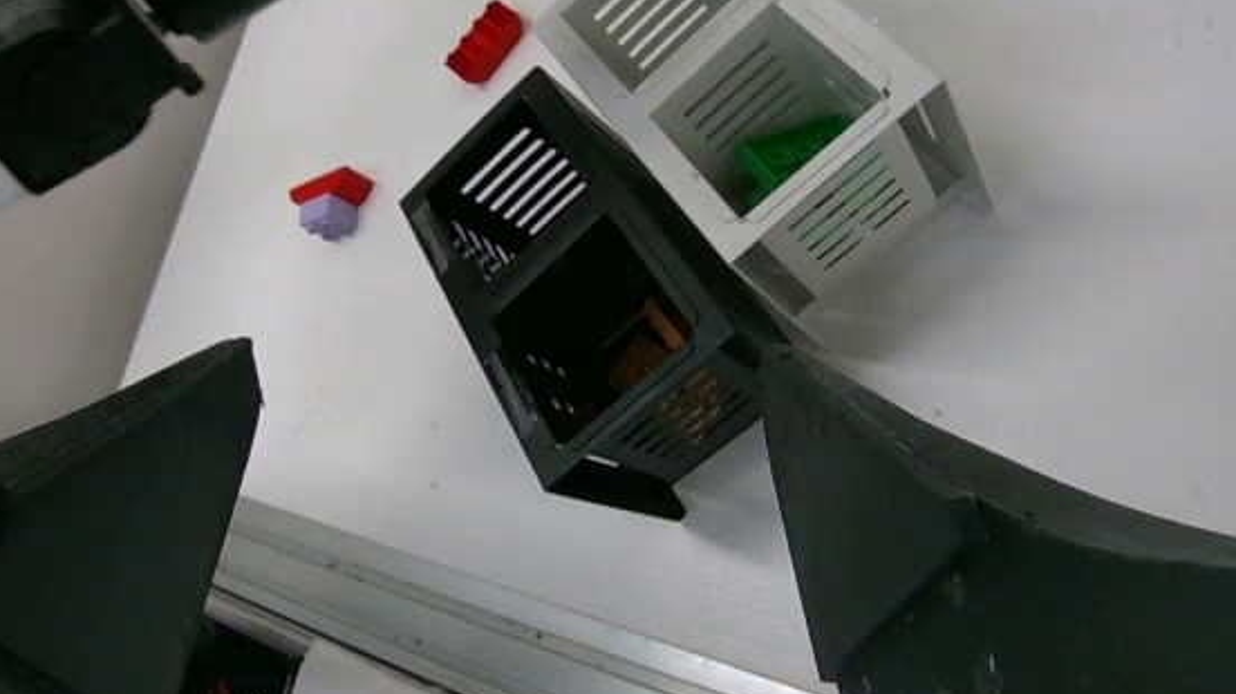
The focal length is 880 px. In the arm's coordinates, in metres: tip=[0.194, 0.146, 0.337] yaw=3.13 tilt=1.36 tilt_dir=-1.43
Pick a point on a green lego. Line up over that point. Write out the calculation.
Green lego: at (775, 157)
Going straight down, the gripper lands at: (949, 551)
Offset right in the picture: about -0.033 m
Offset up in the picture: about 0.180 m
Picture right, in the arm's axes = (cos(yaw), sin(yaw)) = (cos(3.13), sin(3.13)) = (-1.000, 0.012)
Picture up, in the arm's axes = (-sin(yaw), cos(yaw)) = (-0.012, -1.000)
Move = offset right * picture right + offset up * picture up = -0.033 * (-1.000, 0.012) + 0.180 * (-0.012, -1.000) = (0.031, -0.180) m
Target = tip + move = (0.194, 0.146) + (0.031, -0.180) = (0.225, -0.034) m
Length of the move = sqrt(0.031^2 + (-0.180)^2) = 0.183 m
Lined up before moving (within 0.02 m)? 0.183 >= 0.02, so no
